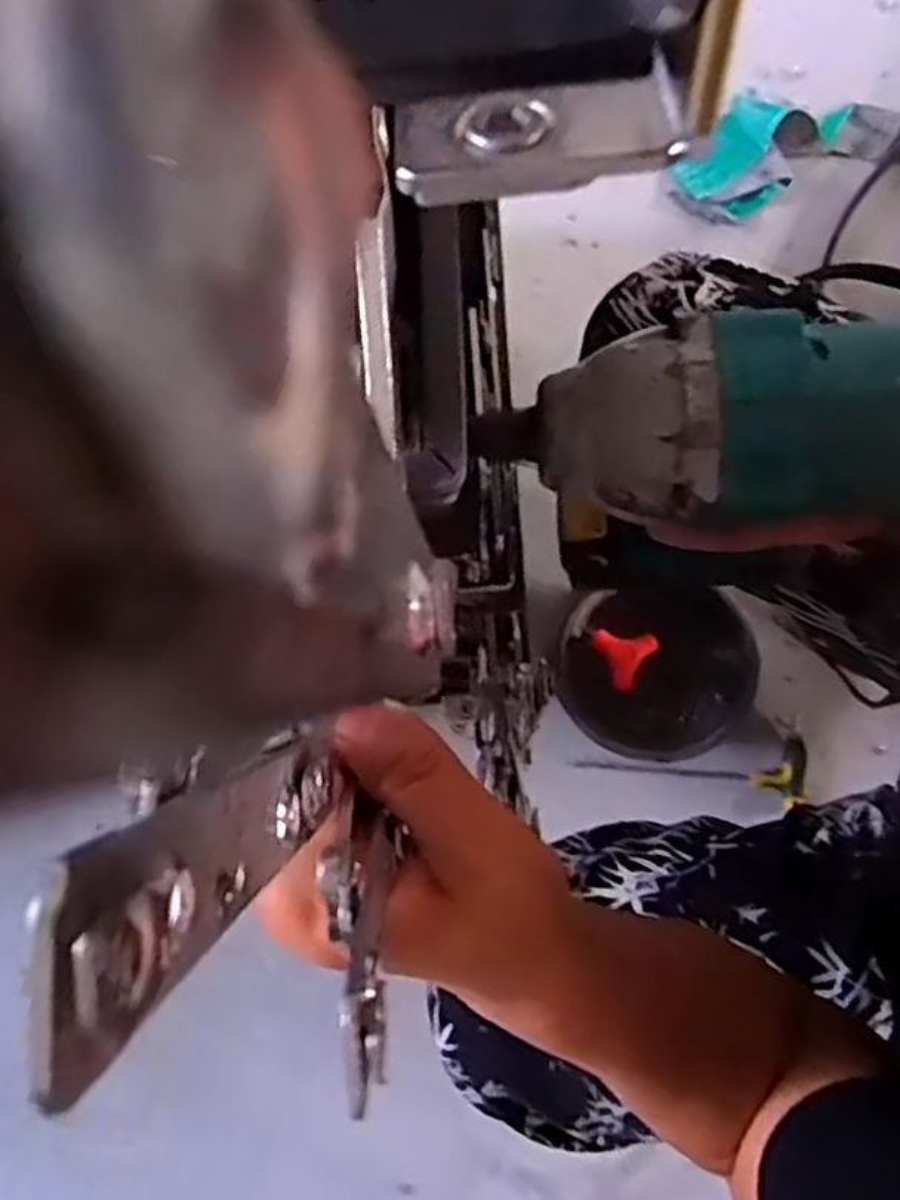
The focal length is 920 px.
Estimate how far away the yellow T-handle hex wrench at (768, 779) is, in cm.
85.4
